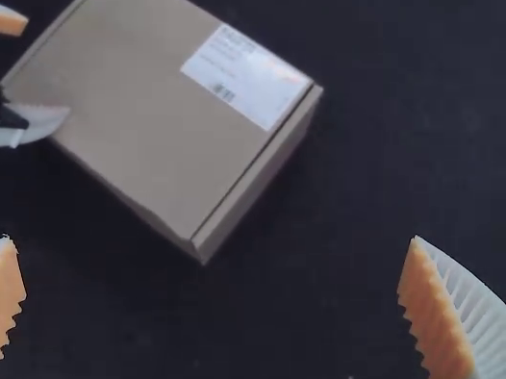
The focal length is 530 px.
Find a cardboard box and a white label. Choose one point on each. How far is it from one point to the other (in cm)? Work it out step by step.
Cardboard box: at (189, 117), depth ≈ 31.4 cm
White label: at (238, 69), depth ≈ 32.2 cm
Gap across the image ≈ 4.3 cm
Depth gap = 32.2 − 31.4 = 0.8 cm
Total distance = √(gap across the image² + depth gap²) = √(4.3² + 0.8²) = 4.4 cm
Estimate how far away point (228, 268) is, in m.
0.380
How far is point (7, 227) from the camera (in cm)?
39.5
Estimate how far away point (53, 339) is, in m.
0.368
